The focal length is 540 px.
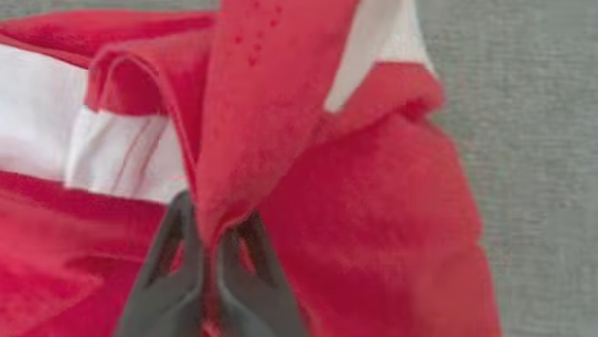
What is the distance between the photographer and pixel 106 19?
153 mm

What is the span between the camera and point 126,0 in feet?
0.525

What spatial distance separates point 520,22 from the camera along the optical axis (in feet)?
0.532

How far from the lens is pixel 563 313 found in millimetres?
165

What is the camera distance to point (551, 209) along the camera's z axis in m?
0.164

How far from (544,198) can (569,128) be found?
0.021m

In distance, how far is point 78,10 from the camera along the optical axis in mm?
157

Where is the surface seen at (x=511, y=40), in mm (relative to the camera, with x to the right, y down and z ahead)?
(60, -37, 162)

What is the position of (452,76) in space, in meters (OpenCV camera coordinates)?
(0.044, -0.027, 0.162)

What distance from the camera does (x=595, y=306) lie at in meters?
0.166

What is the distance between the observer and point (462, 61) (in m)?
0.162

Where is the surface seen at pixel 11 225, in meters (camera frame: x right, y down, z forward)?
(-0.070, 0.014, 0.124)

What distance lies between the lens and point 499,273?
0.164m
